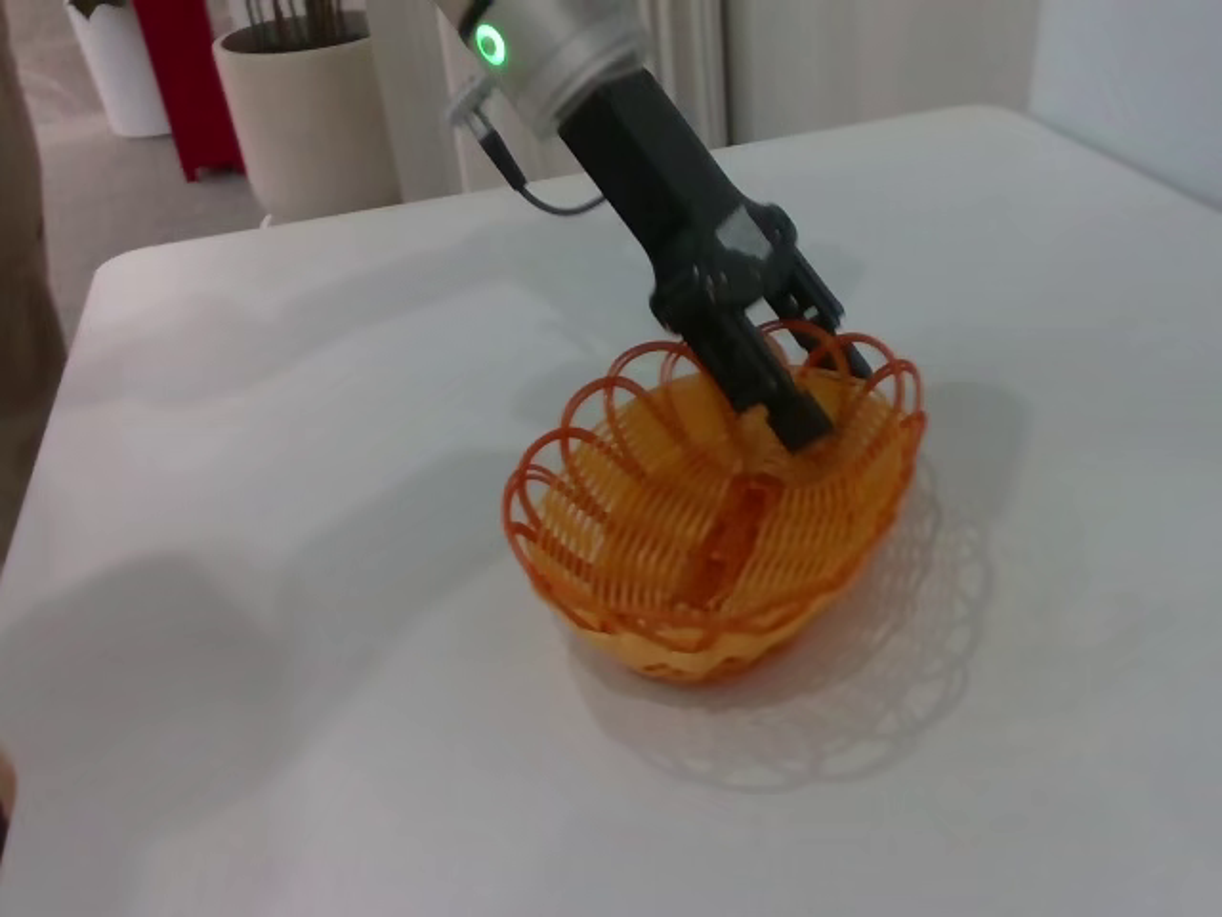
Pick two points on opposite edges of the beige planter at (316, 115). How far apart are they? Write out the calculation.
Real size ≈ 23.2 cm
Edge pixels: (238, 132), (380, 103)
Apparent size = √((380 − 238)² + (132 − 103)²) = 145 px
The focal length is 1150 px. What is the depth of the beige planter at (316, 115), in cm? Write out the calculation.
Distance from the camera = focal length × real size ÷ apparent size = 1150 × 23.2 ÷ 145 = 184.0 cm
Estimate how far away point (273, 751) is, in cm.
33.5
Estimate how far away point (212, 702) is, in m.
0.356
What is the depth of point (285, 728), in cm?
34.3
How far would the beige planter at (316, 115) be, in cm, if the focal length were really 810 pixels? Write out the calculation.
Distance from the camera = focal length × real size ÷ apparent size = 810 × 23.2 ÷ 145 = 129.6 cm
